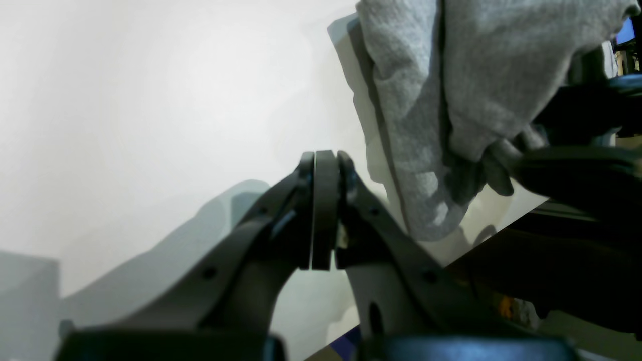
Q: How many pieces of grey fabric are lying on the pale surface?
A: There is one piece of grey fabric.
Q: Estimate the camera's range to the spot at pixel (385,103). Report lengths in inches.
A: 7.1
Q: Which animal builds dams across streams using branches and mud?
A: Beavers build dams from branches and mud.
Q: Which one is closer to the lens, the spot at pixel (257,168) or the spot at pixel (115,225), in this image?
A: spot at pixel (115,225)
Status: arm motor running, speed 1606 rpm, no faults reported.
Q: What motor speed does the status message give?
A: 1606 rpm
Q: which of the spot at pixel (423,195) and the spot at pixel (421,29) does the camera see from farther away
A: spot at pixel (423,195)
Q: Of the spot at pixel (315,203) and the point located at (411,125), which sits deeper in the scene?
A: point located at (411,125)
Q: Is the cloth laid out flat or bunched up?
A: Bunched up
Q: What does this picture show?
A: A black gripper is held over a smooth pale surface, with a bunched piece of grey fabric lying near its edge.
